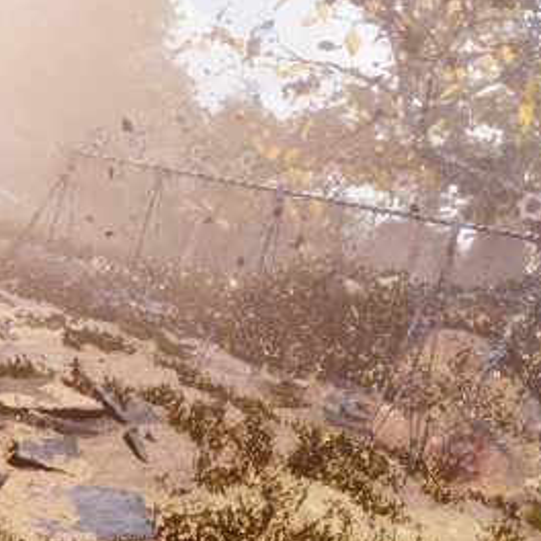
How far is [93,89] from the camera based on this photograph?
203 ft

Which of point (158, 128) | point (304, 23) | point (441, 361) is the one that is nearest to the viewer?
point (441, 361)

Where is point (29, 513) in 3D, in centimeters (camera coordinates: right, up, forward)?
(-294, -296, 777)

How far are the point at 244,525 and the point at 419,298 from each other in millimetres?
20999

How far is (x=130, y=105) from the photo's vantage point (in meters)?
66.2

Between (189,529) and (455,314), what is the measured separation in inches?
875

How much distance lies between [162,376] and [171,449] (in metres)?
6.06

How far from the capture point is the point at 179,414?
13495 mm

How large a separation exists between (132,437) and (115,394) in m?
1.57

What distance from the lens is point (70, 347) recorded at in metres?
17.5

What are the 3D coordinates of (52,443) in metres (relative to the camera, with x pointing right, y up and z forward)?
(-3.44, -2.73, 10.06)

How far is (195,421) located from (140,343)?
413 inches

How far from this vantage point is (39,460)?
30.0ft

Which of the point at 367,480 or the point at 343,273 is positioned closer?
the point at 367,480

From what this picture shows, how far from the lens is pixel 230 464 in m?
10.9

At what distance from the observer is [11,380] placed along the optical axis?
12.8 m

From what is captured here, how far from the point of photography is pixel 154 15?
6578cm

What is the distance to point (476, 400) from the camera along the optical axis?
2148 cm

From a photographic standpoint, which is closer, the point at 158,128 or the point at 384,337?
the point at 384,337

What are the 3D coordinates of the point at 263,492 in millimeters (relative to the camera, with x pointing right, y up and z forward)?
(-139, -3663, 10658)

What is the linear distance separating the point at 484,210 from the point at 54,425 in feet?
103

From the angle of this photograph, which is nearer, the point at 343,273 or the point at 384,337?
the point at 384,337

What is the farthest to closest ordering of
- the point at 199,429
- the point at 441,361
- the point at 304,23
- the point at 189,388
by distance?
1. the point at 304,23
2. the point at 441,361
3. the point at 189,388
4. the point at 199,429
